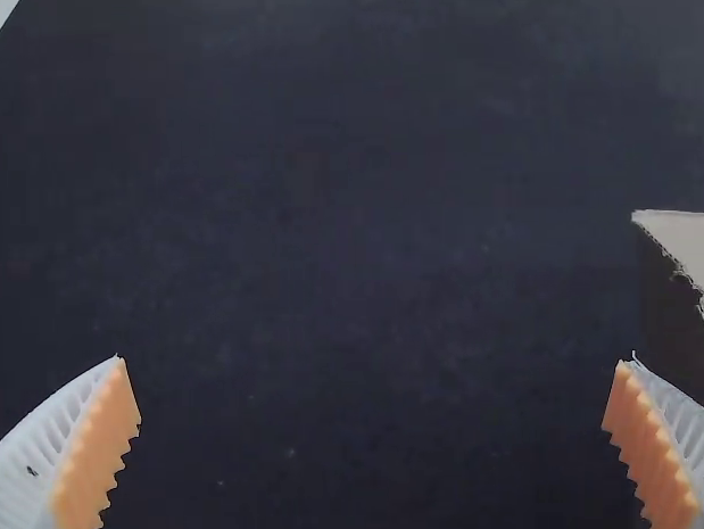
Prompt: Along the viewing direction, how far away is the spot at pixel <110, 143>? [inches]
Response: 15.1 in

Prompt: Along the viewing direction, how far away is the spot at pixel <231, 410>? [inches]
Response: 11.4 in

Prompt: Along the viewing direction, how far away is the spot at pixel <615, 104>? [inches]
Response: 17.5 in

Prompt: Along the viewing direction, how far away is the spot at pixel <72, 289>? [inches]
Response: 12.5 in

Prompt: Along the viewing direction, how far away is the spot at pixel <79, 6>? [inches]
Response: 19.2 in

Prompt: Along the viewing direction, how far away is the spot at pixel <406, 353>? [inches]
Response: 12.3 in

